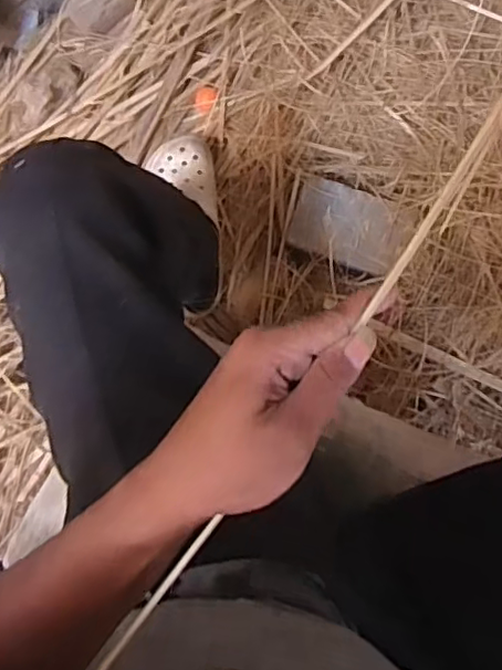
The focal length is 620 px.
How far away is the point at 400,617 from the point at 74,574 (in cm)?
27.1

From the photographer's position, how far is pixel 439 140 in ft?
2.741

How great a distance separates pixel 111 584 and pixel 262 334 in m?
0.145

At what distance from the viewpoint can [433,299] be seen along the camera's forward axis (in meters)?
0.816

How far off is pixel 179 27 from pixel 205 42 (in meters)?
0.059

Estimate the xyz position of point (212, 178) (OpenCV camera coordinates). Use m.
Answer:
(-0.054, -0.233, 0.885)

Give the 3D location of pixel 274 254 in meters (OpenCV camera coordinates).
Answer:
(0.036, -0.123, 0.889)

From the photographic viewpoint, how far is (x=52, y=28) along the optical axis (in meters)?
0.983

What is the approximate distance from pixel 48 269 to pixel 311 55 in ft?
2.024

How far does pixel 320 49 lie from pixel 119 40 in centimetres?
33.5

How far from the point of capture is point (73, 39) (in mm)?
977

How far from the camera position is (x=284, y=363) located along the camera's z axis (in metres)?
0.318

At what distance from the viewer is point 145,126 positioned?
0.928 m

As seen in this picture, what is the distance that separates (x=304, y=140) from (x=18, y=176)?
52.9 centimetres

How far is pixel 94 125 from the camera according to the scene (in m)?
0.947

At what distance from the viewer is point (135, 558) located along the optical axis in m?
0.352

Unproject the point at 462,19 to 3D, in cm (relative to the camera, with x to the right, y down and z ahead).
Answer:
(31.8, -47.4, 82.5)

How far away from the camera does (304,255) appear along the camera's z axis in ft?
2.850
